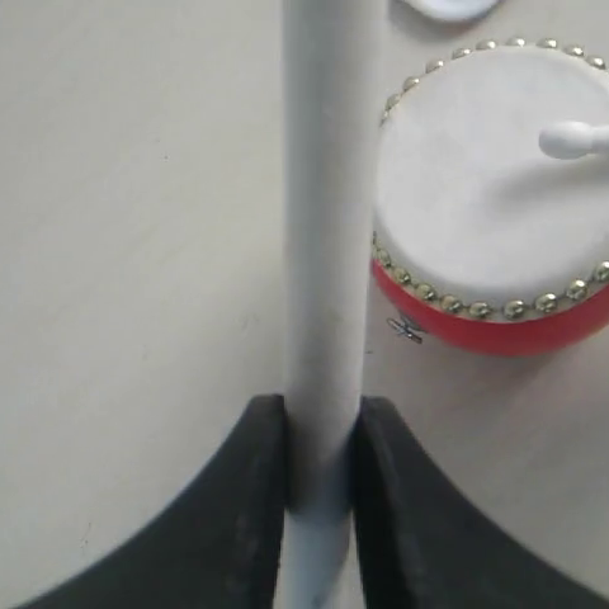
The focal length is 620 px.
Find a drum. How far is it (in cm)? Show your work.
Location: (513, 250)
Edges: (517, 354), (530, 44)
Size in the image = √((530 - 517)² + (354 - 44)²) = 310 px
Physical size ≈ 13.0 cm
Depth = focal length · physical size / size in the image = 620 · 13.0 / 310 = 26.0 cm
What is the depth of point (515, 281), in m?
0.239
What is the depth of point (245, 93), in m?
0.436
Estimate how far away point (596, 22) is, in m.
0.363
